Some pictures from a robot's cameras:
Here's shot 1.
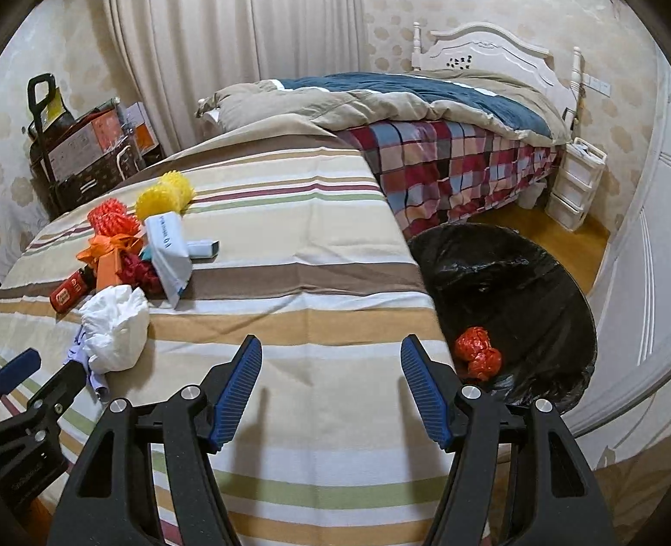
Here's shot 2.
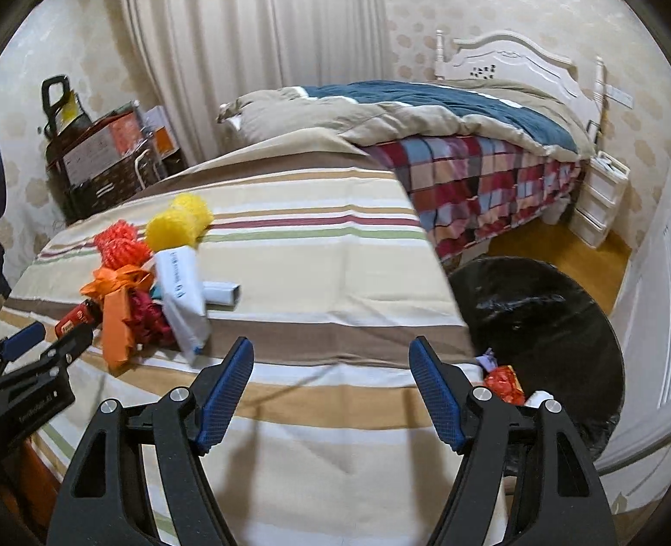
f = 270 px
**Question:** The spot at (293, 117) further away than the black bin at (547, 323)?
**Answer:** Yes.

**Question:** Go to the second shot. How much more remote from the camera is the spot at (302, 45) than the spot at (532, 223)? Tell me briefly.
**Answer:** Looks like 19.5 centimetres.

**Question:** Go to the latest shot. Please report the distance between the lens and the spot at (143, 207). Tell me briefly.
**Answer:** Approximately 34.5 centimetres.

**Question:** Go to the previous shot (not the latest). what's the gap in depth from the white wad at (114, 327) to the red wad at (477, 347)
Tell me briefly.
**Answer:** Around 19.1 centimetres deeper.

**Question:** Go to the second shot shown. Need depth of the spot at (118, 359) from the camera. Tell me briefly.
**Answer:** Approximately 13.7 centimetres.

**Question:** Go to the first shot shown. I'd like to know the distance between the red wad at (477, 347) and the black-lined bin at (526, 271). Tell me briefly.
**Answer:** 13.2 centimetres or so.

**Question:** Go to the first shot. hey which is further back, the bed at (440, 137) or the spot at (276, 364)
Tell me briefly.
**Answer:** Probably the bed at (440, 137).

